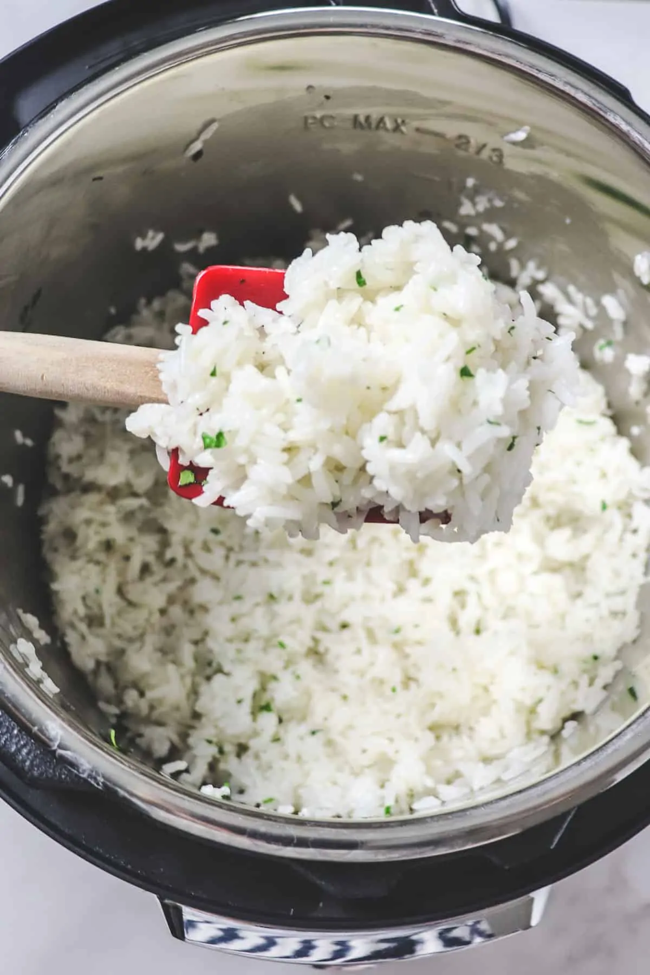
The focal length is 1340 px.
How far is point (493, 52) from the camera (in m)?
0.352
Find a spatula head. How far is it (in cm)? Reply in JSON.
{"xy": [202, 298], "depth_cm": 34.5}
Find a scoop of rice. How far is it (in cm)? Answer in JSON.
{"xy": [368, 393], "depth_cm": 30.1}
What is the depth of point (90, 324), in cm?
40.7
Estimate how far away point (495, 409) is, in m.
0.293
